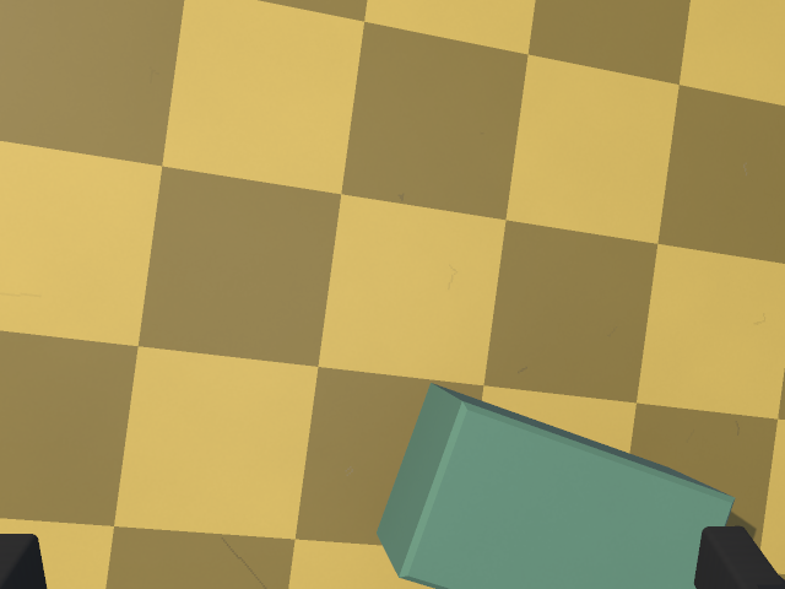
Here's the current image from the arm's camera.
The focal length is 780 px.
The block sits 0.06 meters from the gripper's fingertips.
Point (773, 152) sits 0.15 meters from the gripper's fingertips.
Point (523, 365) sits 0.09 meters from the gripper's fingertips.
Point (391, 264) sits 0.08 meters from the gripper's fingertips.
